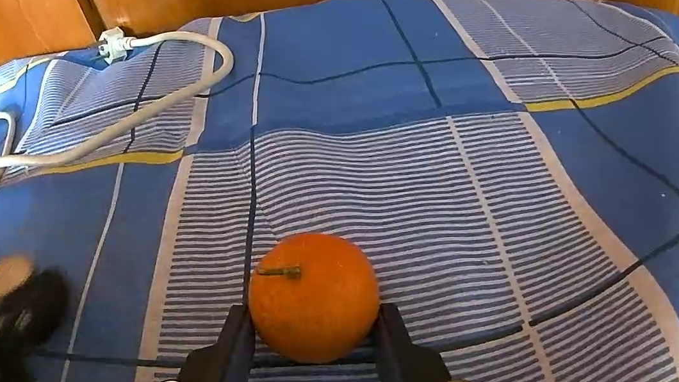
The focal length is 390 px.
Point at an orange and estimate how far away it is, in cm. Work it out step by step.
Location: (315, 284)
Edges: (248, 298), (378, 298)
Size in the image = 378 - 248 = 130 px
Actual size ≈ 3.8 cm
Distance = focal length * actual size / size in the image = 390 * 3.8 / 130 = 11.4 cm
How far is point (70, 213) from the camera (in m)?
0.178
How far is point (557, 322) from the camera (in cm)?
11.0
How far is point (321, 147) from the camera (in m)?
0.179
